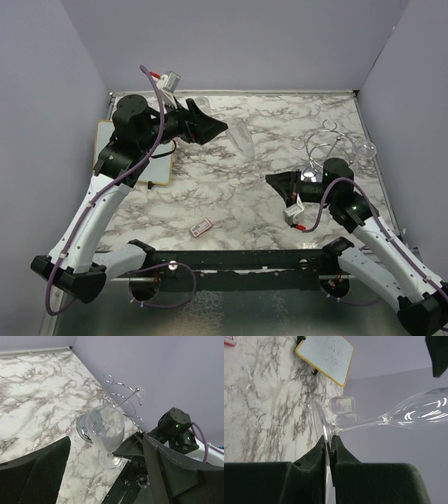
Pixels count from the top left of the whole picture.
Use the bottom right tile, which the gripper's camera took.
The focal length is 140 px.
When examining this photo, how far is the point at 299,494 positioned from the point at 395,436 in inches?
28.93

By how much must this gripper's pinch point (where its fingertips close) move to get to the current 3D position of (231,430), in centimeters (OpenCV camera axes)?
(-21.0, 0.2, 13.1)

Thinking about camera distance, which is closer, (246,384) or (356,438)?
(246,384)

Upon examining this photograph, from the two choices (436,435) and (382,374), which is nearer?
(436,435)

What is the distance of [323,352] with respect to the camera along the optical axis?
52.1 centimetres

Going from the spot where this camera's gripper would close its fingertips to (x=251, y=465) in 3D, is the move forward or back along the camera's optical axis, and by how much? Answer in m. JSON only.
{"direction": "back", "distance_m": 0.115}

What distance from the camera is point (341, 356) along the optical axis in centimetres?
58.4

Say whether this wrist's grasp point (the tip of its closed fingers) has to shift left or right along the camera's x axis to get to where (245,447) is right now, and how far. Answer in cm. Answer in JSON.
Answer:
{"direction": "left", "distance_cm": 19.8}

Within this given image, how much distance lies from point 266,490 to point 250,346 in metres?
0.401

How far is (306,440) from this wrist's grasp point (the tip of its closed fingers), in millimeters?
393

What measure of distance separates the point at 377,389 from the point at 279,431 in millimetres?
678

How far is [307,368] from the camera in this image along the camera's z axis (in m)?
0.544

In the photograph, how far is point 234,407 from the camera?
0.947 ft

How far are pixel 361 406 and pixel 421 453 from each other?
1.337 ft

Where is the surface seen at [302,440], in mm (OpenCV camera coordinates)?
(-125, 73, 499)

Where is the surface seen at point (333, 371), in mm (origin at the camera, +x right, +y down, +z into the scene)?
(-12, -185, 517)

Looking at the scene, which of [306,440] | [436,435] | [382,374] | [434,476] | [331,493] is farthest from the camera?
[382,374]

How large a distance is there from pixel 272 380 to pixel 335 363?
26.5 cm

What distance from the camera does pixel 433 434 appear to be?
0.640 meters

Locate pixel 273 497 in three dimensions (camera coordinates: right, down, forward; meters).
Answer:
(-0.014, 0.017, 0.030)

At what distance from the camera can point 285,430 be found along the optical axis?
42.4 centimetres

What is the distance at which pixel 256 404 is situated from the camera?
1.099 feet

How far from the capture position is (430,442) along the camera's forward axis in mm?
631

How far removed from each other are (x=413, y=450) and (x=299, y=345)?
0.652 m

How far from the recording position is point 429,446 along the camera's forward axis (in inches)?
24.56

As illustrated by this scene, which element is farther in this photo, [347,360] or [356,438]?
[356,438]

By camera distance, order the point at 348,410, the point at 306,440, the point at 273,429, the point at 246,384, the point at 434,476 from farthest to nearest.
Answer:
the point at 434,476, the point at 306,440, the point at 348,410, the point at 273,429, the point at 246,384
